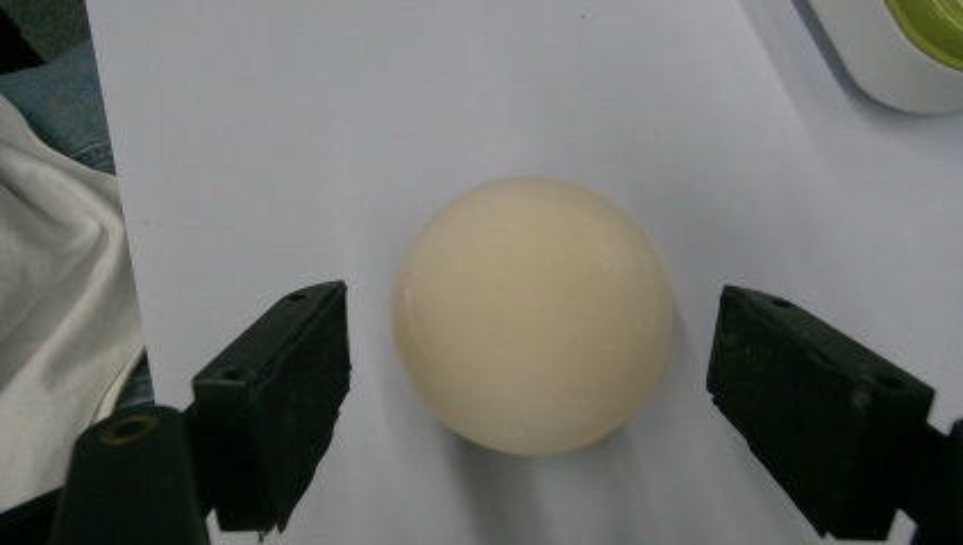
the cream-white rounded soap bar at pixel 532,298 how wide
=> Around 64mm
